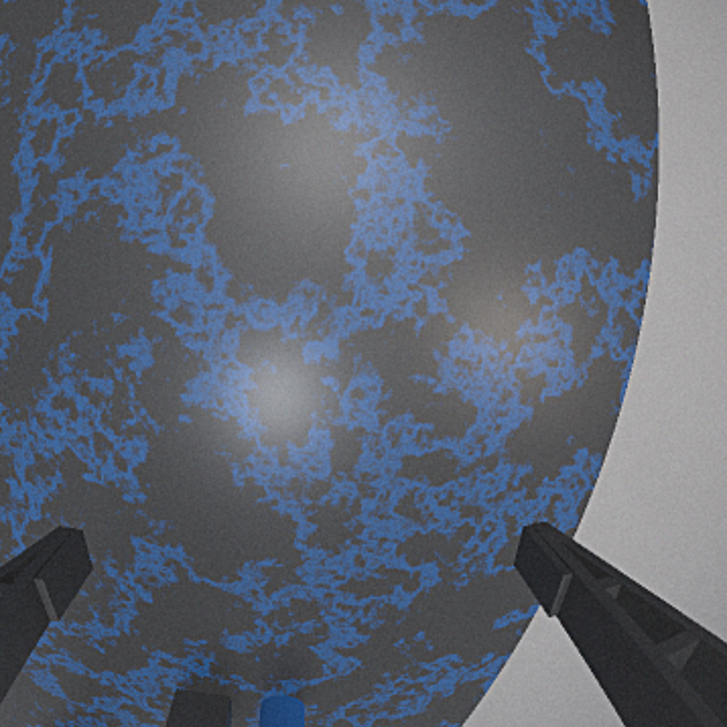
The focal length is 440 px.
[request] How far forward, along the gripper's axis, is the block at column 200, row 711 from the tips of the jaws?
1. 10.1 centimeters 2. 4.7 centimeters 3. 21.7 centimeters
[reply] 1
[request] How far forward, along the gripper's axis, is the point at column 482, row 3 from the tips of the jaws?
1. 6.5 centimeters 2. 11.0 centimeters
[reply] 2
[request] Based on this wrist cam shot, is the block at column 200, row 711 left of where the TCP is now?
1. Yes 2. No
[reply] 1
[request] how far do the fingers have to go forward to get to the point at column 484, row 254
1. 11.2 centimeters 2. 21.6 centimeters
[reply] 1
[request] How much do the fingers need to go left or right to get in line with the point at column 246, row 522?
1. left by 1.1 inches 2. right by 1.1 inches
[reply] 1
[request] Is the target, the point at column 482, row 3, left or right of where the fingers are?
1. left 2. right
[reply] 2
